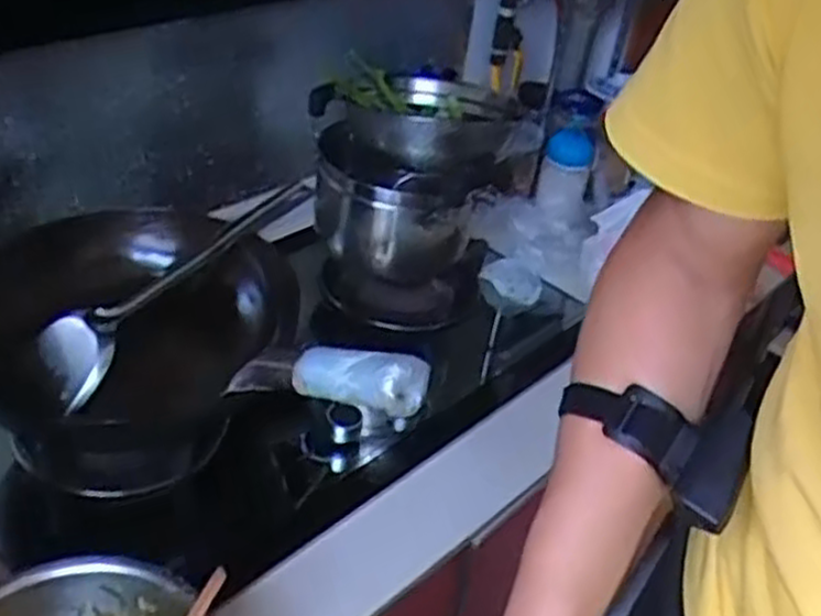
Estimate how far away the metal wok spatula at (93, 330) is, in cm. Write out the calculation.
Edges: (62, 406), (311, 175)
True size ≈ 34.4 cm
Apparent size = sqrt((311 - 62)^2 + (406 - 175)^2) = 340 px
Focal length ≈ 850 px
Depth = focal length * true size / apparent size = 850 * 34.4 / 340 = 86.0 cm
